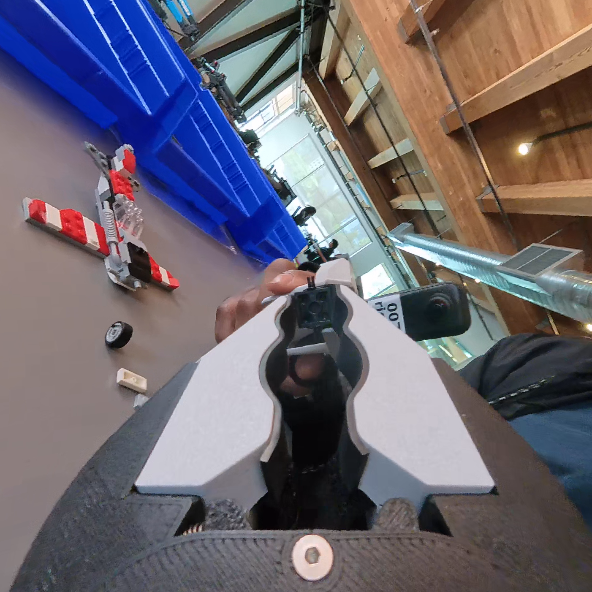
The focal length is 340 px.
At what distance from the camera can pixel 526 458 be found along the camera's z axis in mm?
64

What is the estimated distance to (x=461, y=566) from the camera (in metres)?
0.044

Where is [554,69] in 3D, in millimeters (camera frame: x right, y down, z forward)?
(2019, -1727, 2735)

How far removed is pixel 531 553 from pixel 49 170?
31.4cm

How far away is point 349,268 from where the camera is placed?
19.5 cm

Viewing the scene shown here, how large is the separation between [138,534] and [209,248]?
43.4 cm

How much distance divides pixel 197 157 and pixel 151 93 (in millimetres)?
231

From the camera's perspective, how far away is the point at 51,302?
177 millimetres

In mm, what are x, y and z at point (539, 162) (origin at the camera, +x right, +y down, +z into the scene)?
(2724, -1449, 3823)

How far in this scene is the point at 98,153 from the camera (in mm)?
271

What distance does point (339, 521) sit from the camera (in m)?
0.252

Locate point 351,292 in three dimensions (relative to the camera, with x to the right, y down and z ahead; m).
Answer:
(0.021, 0.000, 0.127)

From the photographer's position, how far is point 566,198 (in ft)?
10.805

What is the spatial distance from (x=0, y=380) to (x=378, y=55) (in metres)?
5.434

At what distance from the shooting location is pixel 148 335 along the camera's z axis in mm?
230

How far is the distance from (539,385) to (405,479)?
352 mm

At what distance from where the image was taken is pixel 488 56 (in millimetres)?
3724

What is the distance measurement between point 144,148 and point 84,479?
40.7cm
